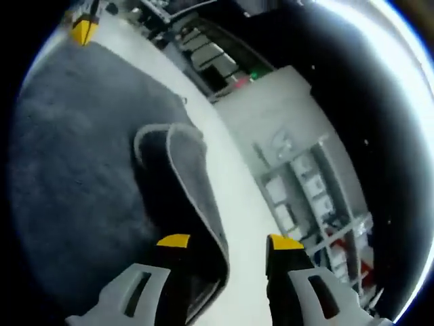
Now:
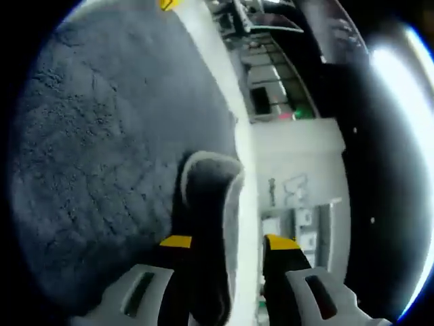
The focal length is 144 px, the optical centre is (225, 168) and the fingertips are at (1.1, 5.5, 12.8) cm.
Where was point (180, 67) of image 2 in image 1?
[111, 78]
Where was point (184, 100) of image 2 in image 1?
[122, 100]
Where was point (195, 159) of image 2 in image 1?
[142, 132]
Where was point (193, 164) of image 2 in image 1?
[142, 137]
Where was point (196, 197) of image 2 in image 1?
[156, 161]
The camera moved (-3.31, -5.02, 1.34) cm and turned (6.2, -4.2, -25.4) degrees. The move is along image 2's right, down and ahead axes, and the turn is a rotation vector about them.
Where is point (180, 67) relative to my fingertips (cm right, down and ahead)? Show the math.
In image 1: (111, 78)
Lens distortion: too large to triangulate
Depth by eye ~ 14.1 cm
Right of the camera ~ -5.6 cm
Down from the camera ~ -12.5 cm
Offset = (right, down, depth) - fingertips = (-5.6, -12.5, 14.1) - (1.1, 5.5, 12.8) = (-6.7, -18.0, 1.3) cm
Between the fingers? no
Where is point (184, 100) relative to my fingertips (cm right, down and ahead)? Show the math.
In image 1: (122, 100)
Lens distortion: too large to triangulate
Depth by eye ~ 15.2 cm
Right of the camera ~ -4.8 cm
Down from the camera ~ -8.0 cm
Offset = (right, down, depth) - fingertips = (-4.8, -8.0, 15.2) - (1.1, 5.5, 12.8) = (-5.9, -13.5, 2.4) cm
Between the fingers? no
